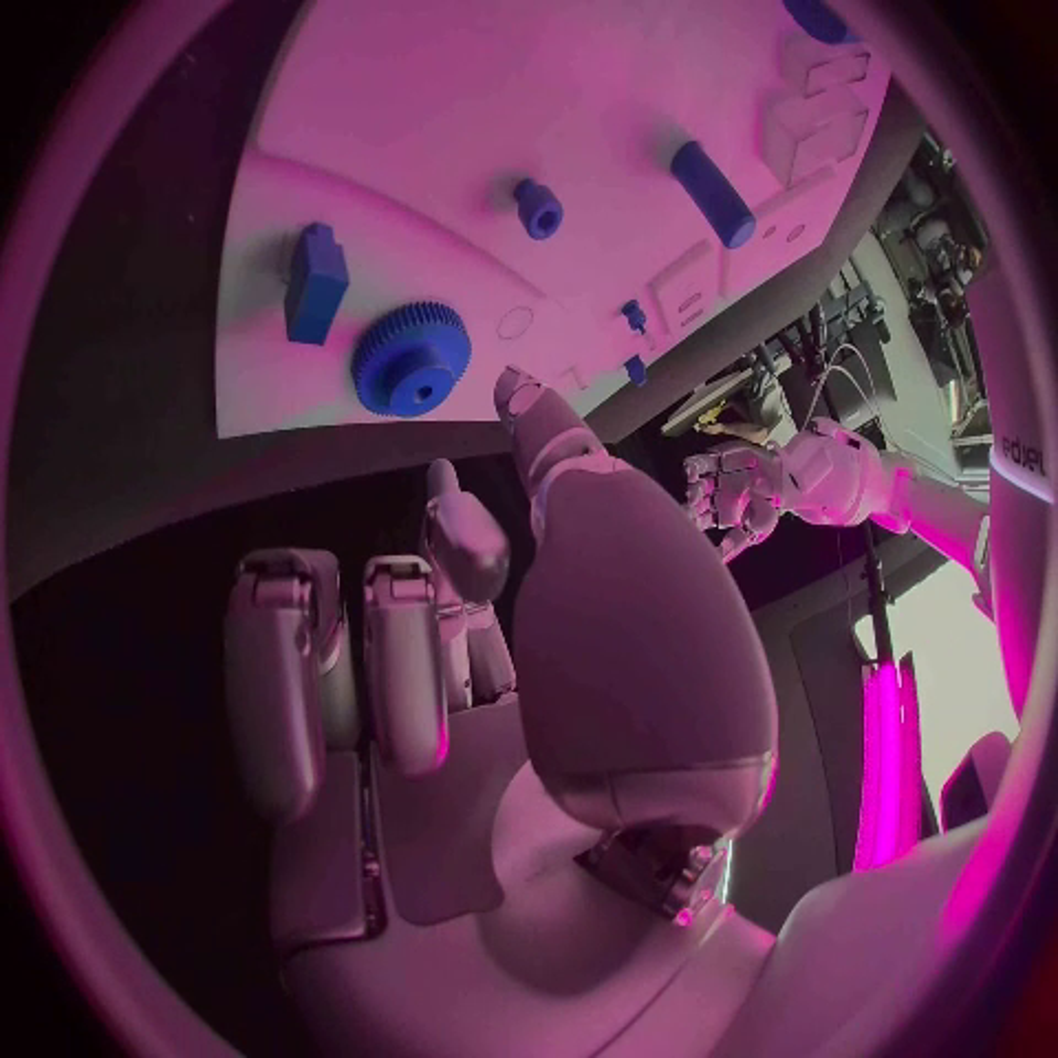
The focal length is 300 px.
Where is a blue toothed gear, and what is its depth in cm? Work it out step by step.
Pixel: (406, 364)
Opposite edges: (388, 313), (434, 406)
Size in pixels = √((434 − 388)² + (406 − 313)²) = 104 px
Real size ≈ 4.5 cm
Distance = focal length × real size ÷ size in pixels = 300 × 4.5 ÷ 104 = 13.0 cm
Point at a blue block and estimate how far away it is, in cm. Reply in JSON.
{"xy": [318, 287], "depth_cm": 6.0}
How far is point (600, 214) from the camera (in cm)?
10.0
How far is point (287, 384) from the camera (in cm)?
10.7
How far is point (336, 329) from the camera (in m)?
0.10
